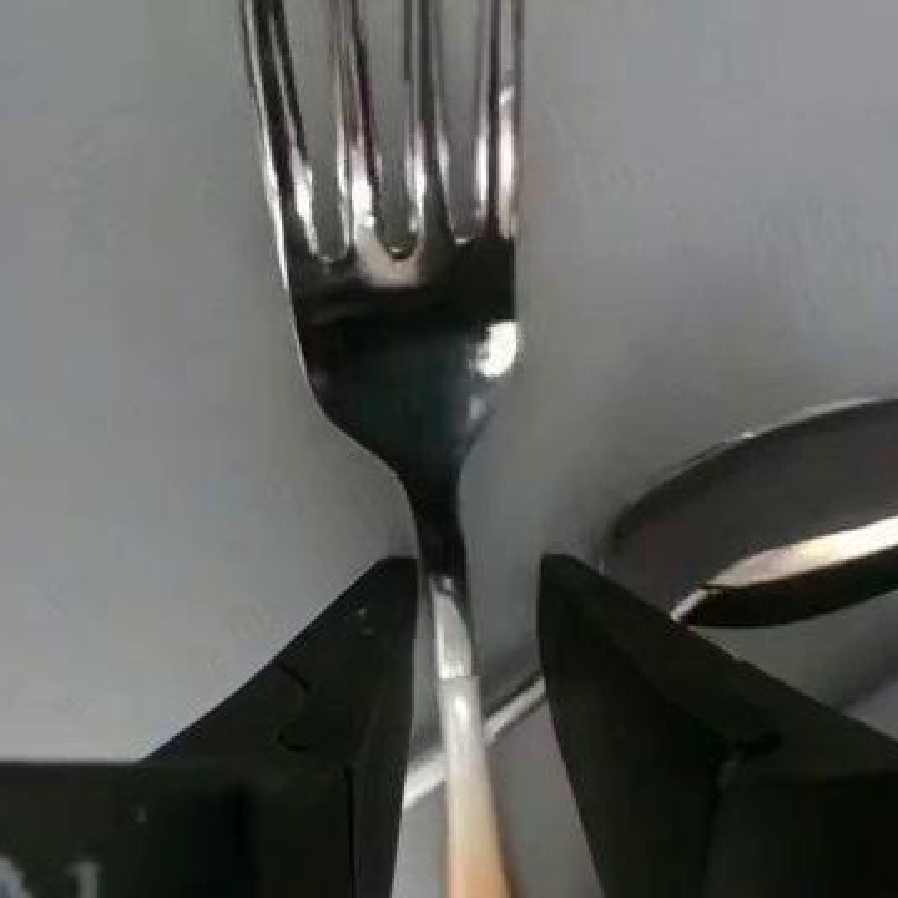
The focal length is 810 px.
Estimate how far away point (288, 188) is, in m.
0.087
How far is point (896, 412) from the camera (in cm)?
10.0
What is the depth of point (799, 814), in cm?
4.8
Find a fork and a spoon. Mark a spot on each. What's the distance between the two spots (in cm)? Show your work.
Fork: pixel (405, 325), depth ≈ 9.2 cm
Spoon: pixel (849, 502), depth ≈ 10.0 cm
Offset across the image ≈ 5.9 cm
Depth offset = 10.0 - 9.2 = 0.8 cm
Straight-line distance = √(offset across the image² + depth offset²) = √(5.9² + 0.8²) = 6.0 cm
